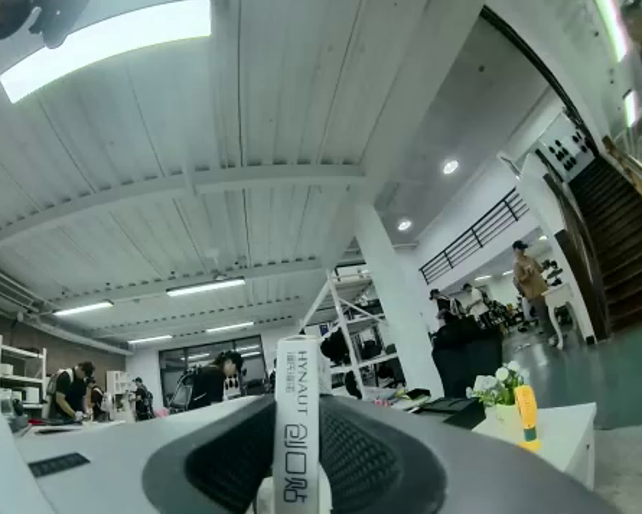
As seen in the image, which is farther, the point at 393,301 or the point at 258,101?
the point at 393,301

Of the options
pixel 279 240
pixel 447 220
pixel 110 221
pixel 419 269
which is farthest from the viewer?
pixel 419 269

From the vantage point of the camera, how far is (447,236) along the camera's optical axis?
750.6 centimetres

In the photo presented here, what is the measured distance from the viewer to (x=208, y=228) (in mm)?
2467

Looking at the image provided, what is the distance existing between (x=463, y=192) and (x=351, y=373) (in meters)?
7.57

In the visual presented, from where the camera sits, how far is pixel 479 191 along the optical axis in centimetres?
629.0

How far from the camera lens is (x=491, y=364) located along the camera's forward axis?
109.8cm

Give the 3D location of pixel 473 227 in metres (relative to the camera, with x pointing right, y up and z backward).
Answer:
(5.017, 1.095, -6.547)

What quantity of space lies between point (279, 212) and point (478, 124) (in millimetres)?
6281

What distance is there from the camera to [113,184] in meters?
1.50

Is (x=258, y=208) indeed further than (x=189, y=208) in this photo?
Yes

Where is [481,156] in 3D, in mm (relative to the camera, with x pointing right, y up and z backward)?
(5048, 3296, -6009)

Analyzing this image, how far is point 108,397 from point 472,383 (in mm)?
7716

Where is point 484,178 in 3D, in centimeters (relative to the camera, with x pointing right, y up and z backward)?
(516.7, 263.0, -612.0)

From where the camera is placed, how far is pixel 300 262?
3.75 meters

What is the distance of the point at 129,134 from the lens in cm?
126.7

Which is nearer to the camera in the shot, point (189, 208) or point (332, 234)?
point (189, 208)

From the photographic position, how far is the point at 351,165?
7.395 ft

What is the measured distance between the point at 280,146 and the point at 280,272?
7.032 feet

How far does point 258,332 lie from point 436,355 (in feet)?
16.78

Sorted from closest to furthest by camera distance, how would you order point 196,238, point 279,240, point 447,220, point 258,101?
point 258,101 < point 196,238 < point 279,240 < point 447,220

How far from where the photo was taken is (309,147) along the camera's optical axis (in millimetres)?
1970

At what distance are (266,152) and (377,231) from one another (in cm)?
134.6
